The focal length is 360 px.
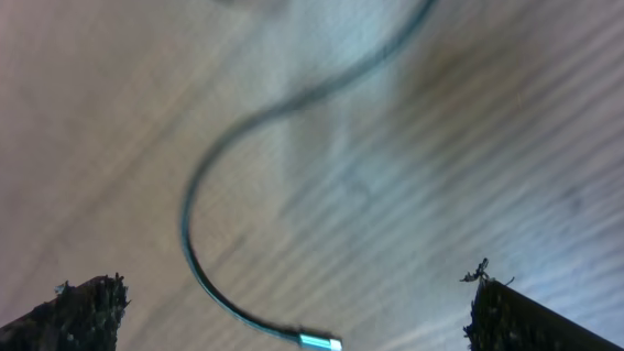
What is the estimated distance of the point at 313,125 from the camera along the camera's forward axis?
0.664ft

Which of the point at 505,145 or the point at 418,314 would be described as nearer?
the point at 505,145

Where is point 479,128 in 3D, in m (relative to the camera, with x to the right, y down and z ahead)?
(0.085, -0.024, 0.182)

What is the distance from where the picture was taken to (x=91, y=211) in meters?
0.263

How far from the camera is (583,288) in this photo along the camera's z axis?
0.197 metres

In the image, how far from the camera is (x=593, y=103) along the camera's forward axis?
0.549ft

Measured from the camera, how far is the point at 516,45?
167 mm

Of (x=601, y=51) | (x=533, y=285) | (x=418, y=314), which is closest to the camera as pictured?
(x=601, y=51)

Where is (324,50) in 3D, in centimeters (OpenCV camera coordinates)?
(0.6, -6.6, 18.7)

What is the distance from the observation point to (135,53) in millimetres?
213

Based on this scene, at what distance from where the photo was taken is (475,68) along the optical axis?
174mm

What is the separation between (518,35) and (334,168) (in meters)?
0.112

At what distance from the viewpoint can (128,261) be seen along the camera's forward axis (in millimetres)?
271

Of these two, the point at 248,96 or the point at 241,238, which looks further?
the point at 241,238

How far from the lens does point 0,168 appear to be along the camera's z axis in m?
0.272

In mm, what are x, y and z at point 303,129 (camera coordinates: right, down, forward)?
(-5, -27, 204)

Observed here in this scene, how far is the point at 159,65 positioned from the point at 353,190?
14.0 centimetres

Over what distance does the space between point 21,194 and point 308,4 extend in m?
0.269

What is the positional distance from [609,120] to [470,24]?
0.257ft

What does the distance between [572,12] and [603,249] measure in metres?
0.119

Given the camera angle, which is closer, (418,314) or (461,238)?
(461,238)

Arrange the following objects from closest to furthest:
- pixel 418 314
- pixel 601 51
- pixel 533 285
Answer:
1. pixel 601 51
2. pixel 533 285
3. pixel 418 314

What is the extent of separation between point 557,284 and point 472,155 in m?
0.087
